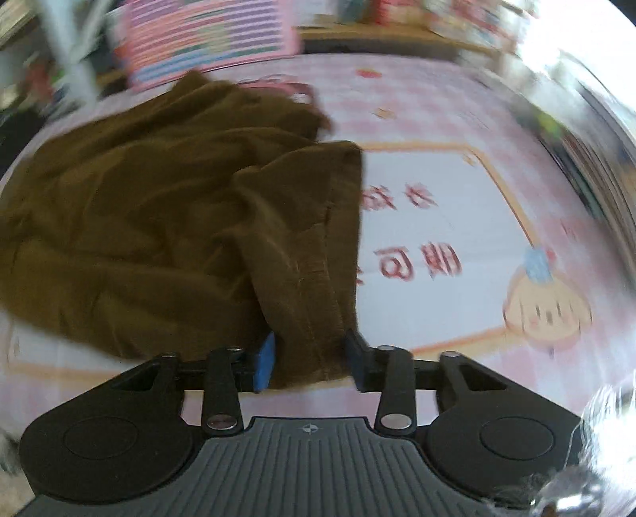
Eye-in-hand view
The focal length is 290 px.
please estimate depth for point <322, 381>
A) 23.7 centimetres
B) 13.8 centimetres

B)

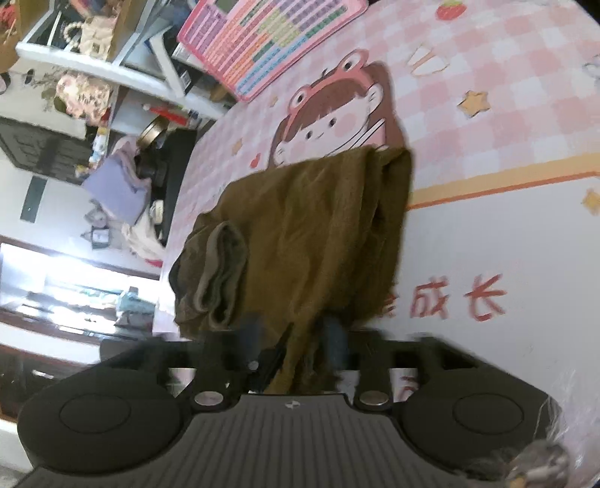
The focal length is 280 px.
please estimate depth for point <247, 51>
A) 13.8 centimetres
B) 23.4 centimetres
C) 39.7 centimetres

C)

